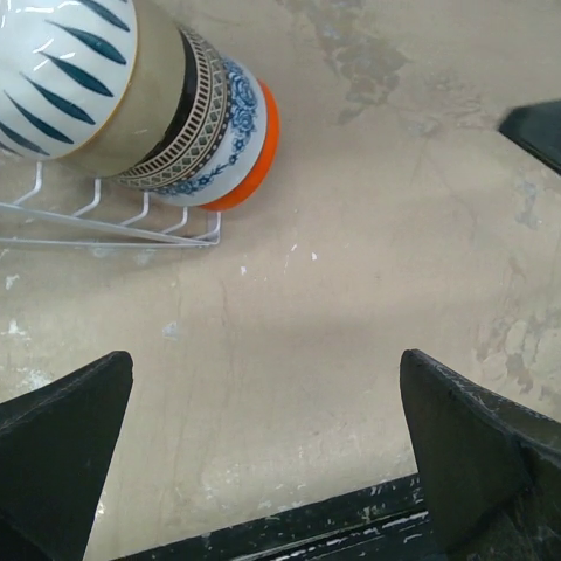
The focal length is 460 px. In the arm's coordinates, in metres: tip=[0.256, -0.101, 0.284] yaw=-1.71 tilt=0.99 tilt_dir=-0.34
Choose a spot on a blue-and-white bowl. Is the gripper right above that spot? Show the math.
Blue-and-white bowl: pixel (33, 73)
Spot straight below the gripper: (189, 350)
Gap right in the picture ~ -0.091 m
Gap up in the picture ~ 0.125 m
Picture right, in the arm's axes = (cos(yaw), sin(yaw)) = (cos(-1.71), sin(-1.71)) = (-0.139, -0.990)
Picture up, in the arm's axes = (-sin(yaw), cos(yaw)) = (0.990, -0.139)
Move = gap right * picture right + gap up * picture up = -0.091 * (-0.139, -0.990) + 0.125 * (0.990, -0.139) = (0.136, 0.073) m
New position = tip + move = (0.256, -0.101) + (0.136, 0.073) = (0.392, -0.028) m
Length of the move = sqrt(0.136**2 + 0.073**2) = 0.154 m
Lined up (within 0.02 m)? 0.154 >= 0.02, so no
